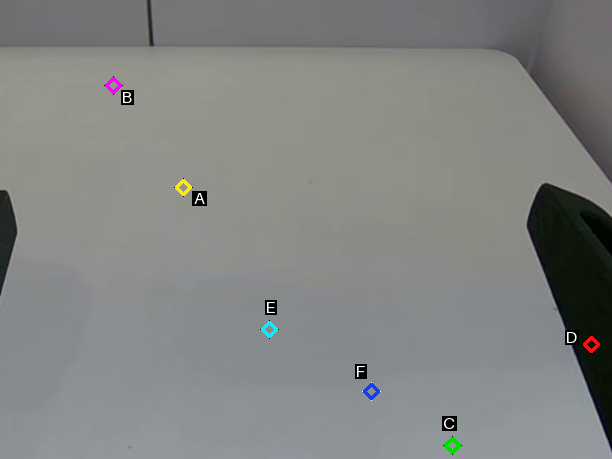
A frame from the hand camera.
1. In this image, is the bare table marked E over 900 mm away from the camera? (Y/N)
N.
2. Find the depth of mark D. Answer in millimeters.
111
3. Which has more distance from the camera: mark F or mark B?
mark B
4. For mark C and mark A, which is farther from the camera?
mark A
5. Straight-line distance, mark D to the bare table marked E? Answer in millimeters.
269
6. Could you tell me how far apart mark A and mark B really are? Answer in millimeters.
178
